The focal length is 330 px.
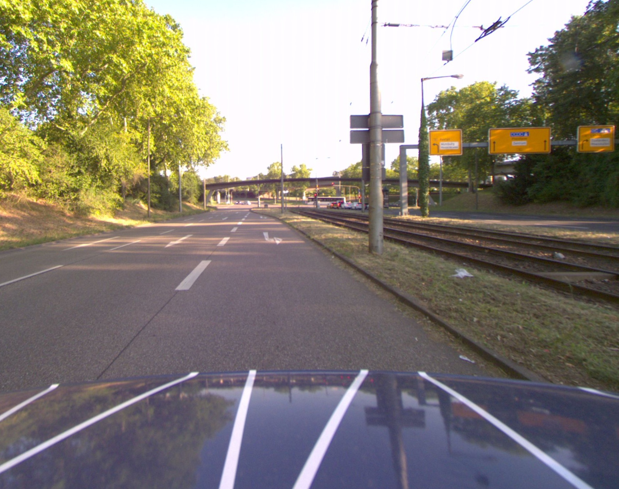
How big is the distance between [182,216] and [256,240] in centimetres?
2693

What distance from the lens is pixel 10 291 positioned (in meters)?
5.96

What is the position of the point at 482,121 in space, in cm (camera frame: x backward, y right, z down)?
(-4767, 2262, -1682)

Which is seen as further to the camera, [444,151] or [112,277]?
[444,151]

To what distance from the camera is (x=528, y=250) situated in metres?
11.6

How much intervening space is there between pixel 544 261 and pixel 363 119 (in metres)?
5.97

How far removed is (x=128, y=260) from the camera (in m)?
9.40

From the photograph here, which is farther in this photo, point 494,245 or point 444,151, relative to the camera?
point 444,151

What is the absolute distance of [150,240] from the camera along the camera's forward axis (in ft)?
48.3

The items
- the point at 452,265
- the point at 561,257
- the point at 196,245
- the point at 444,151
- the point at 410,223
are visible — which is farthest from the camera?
the point at 444,151

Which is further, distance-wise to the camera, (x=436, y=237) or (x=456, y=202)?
(x=456, y=202)

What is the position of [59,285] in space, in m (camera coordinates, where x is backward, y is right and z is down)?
(-6.45, -5.45, 0.93)

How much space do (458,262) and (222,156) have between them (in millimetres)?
61344

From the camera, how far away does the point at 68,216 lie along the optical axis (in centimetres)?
2004

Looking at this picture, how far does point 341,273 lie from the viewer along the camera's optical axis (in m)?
7.65

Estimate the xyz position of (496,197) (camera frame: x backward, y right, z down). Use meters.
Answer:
(-47.56, 23.53, -6.45)

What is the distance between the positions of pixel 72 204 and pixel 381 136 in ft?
73.2

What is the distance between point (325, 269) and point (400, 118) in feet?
14.0

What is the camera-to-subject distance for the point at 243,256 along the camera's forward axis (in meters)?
10.1

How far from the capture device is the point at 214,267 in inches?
330

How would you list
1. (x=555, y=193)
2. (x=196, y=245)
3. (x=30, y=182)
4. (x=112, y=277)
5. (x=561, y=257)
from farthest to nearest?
(x=555, y=193) > (x=30, y=182) > (x=196, y=245) > (x=561, y=257) > (x=112, y=277)

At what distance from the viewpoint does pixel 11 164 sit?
488 inches

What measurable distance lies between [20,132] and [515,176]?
4852 centimetres
